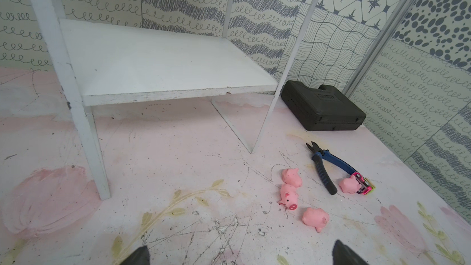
- Is a leftward sweep from the image centre the one that risks meeting the small pink car at (364, 187)?
= no
- If I widen the canvas only on the side opposite where the blue-handled pliers at (321, 169) lies relative to the gripper, do I extend the left or right edge?
= left
